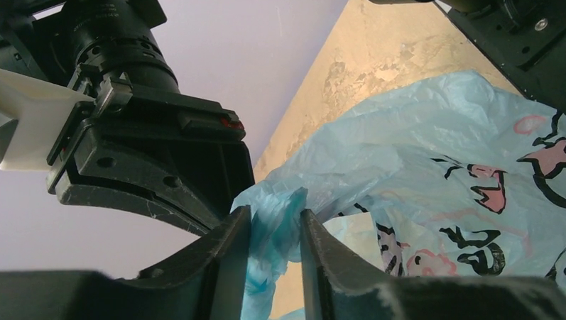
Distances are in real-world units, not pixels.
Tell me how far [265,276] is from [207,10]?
0.565 meters

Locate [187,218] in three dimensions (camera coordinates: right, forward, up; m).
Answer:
(-0.056, 0.179, -0.034)

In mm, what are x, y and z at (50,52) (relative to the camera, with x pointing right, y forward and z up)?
(-152, 202, 70)

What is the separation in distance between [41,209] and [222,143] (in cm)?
74.6

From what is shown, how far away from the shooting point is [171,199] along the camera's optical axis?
0.555 ft

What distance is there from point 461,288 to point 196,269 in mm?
62

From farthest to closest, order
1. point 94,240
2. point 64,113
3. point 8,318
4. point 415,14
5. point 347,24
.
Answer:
point 94,240
point 347,24
point 415,14
point 64,113
point 8,318

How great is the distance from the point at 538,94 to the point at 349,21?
0.374 meters

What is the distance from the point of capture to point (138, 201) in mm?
169

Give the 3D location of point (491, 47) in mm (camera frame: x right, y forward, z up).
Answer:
(210, 299, 113)

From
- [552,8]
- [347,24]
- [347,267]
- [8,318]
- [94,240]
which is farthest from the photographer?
[94,240]

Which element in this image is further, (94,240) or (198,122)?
(94,240)

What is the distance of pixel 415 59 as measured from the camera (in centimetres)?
39.8

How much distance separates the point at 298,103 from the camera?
2.324ft

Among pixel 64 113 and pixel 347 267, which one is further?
pixel 64 113

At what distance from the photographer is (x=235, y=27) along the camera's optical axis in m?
0.607

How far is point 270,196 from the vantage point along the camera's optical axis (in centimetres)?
14.7

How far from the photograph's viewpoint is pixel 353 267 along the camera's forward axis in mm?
79

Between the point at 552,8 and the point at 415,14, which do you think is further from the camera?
the point at 415,14

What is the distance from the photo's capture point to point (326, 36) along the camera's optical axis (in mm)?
645

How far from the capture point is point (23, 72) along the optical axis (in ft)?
0.622

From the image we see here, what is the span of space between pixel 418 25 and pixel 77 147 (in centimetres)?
41.7

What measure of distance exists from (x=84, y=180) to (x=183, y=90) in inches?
23.29
